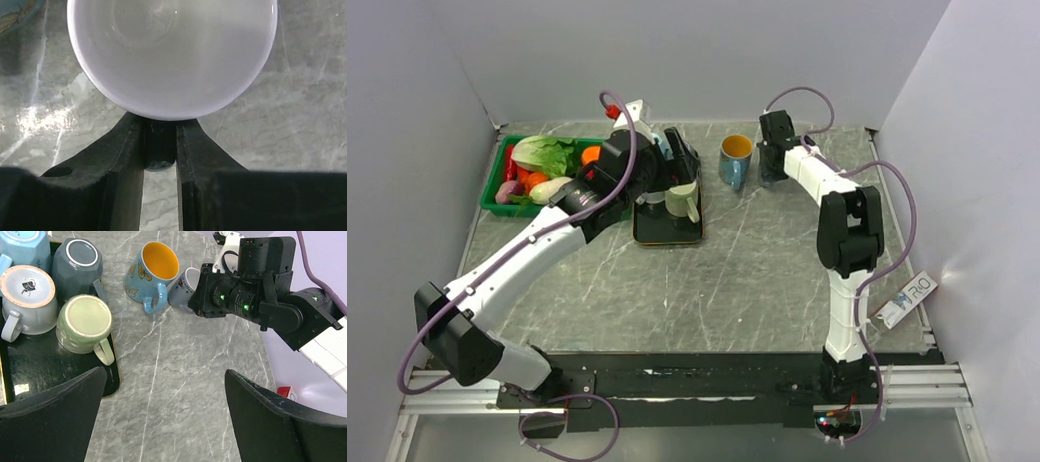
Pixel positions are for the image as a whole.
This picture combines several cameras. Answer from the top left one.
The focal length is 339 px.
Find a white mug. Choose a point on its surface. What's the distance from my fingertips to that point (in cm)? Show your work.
Where the fingertips would meet: pixel (160, 110), depth ≈ 14.9 cm
White mug: pixel (172, 9), depth ≈ 17.4 cm
Forward = object depth - fingertip depth = 17.4 - 14.9 = 2.5 cm
Right of the fingertips ≈ 0.5 cm
Down from the fingertips ≈ -4.9 cm
Distance = √(forward² + right² + down²) = √(2.5² + 0.5² + (-4.9)²) = 5.5 cm
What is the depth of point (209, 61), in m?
0.130
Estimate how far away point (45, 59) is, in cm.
20.0
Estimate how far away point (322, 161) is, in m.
0.240
